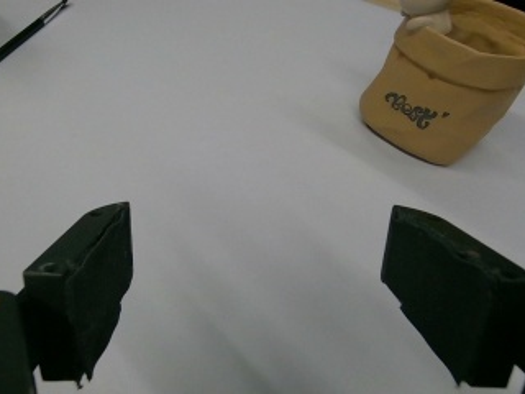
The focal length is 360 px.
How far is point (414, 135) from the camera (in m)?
0.22
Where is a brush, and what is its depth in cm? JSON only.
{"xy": [20, 40], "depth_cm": 34.6}
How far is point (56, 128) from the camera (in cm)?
26.4
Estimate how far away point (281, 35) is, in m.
0.35
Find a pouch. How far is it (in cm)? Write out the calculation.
Location: (455, 87)
Endpoints: (396, 34), (508, 109)
Apparent size = √((508 - 396)² + (109 - 34)²) = 135 px
Real size ≈ 7.5 cm
Depth = focal length × real size / apparent size = 360 × 7.5 / 135 = 20.0 cm
